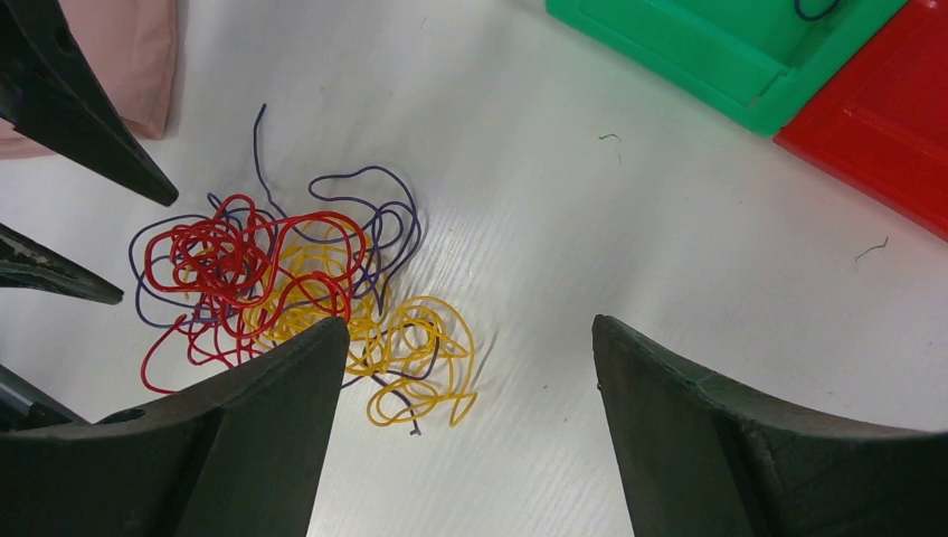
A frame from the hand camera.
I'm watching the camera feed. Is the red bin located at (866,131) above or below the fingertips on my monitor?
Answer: above
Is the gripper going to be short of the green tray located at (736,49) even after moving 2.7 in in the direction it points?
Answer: yes
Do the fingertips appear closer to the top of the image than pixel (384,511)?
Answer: yes
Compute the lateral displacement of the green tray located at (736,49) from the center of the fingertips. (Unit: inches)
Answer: 4.4 in right
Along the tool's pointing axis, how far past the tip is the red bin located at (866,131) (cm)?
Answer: 8.1 cm
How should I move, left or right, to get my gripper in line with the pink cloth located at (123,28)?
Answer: left
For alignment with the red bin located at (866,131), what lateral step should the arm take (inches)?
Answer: 6.2 in right
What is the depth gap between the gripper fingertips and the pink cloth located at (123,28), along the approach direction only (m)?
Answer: 0.225 m
